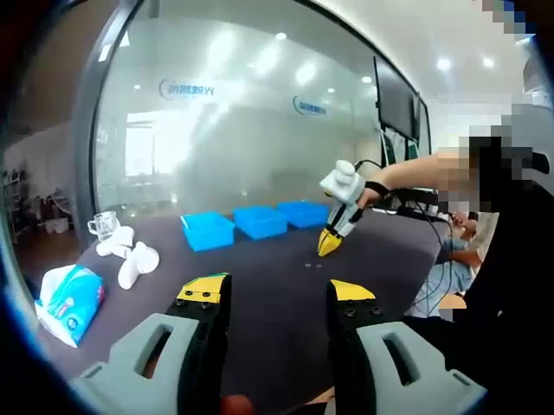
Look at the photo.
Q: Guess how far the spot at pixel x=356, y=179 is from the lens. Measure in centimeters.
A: 34.2 centimeters.
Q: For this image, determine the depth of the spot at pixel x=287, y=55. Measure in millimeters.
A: 762 millimeters.
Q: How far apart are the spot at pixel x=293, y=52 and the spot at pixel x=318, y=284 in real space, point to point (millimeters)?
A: 1092 millimeters.
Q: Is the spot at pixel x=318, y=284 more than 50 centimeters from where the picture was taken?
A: No.
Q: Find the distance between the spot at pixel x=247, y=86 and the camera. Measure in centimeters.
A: 69.7 centimeters.
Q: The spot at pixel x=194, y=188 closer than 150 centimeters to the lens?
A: Yes.
